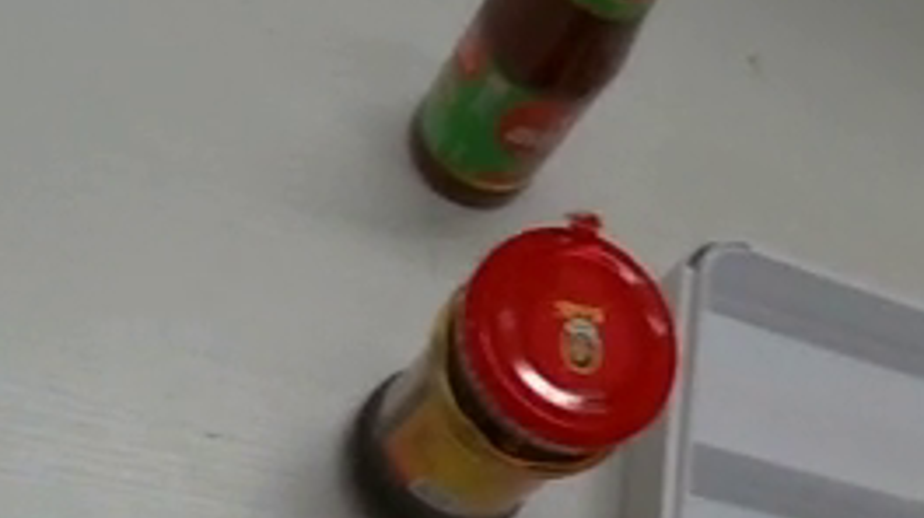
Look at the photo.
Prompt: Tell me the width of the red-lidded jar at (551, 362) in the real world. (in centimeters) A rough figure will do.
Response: 6 centimeters or so.

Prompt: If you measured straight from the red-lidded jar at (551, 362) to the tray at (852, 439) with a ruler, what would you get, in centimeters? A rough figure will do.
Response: It's about 23 centimeters.

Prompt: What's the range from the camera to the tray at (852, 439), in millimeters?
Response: The camera is 570 millimeters from the tray at (852, 439).

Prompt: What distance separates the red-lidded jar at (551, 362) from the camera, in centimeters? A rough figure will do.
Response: 37 centimeters from the camera.

